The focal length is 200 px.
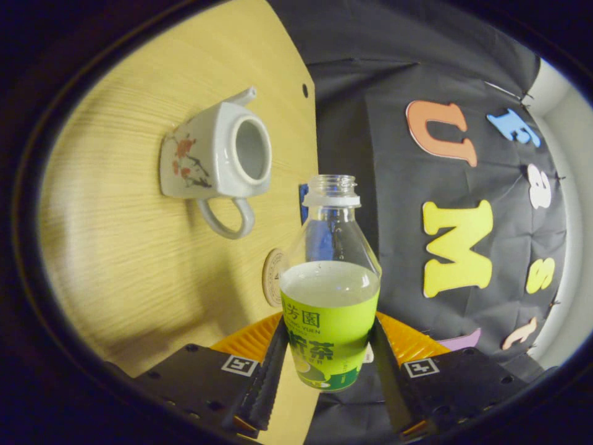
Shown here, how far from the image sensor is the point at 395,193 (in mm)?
592

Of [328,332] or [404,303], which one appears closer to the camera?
[328,332]

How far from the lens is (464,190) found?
0.523 meters

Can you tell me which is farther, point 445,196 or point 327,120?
point 327,120

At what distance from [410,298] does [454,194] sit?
0.451 meters

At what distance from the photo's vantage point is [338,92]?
65.3 cm

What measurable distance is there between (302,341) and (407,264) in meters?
0.591

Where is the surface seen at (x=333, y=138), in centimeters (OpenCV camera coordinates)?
(12.3, -34.7, 65.0)

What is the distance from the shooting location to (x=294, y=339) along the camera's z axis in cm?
10.6

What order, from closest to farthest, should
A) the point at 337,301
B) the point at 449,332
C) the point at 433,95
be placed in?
1. the point at 337,301
2. the point at 449,332
3. the point at 433,95

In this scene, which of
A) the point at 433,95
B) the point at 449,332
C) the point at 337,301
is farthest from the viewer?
the point at 433,95

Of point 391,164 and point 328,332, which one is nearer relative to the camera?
point 328,332

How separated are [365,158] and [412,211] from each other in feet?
0.854

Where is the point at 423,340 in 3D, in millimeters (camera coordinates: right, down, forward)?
(67, 75, 74)

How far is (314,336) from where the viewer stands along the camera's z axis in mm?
95

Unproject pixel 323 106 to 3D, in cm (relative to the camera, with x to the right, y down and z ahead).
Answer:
(8.3, -52.7, 66.5)

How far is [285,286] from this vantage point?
0.106 m

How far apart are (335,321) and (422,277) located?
619 mm

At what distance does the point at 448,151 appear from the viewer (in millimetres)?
542

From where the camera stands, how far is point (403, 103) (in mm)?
583

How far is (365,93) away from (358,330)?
89.3cm

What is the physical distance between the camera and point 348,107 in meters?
0.639

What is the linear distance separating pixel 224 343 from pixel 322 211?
10.3cm
